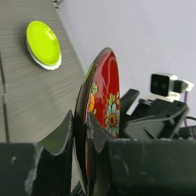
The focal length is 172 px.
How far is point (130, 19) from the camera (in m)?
0.704
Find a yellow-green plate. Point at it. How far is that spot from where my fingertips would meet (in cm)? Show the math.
Where the fingertips would meet: at (81, 113), depth ≈ 14.9 cm
Yellow-green plate: at (43, 39), depth ≈ 59.5 cm
Ahead = object depth − fingertip depth = 59.5 − 14.9 = 44.6 cm
Right of the fingertips ≈ -14.2 cm
Down from the fingertips ≈ -20.3 cm
Straight-line distance = √(ahead² + right² + down²) = √(44.6² + (-14.2)² + (-20.3)²) = 51.0 cm
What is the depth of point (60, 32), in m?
0.727
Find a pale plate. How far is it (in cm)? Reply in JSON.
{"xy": [52, 66], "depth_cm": 58.7}
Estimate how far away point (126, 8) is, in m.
0.698
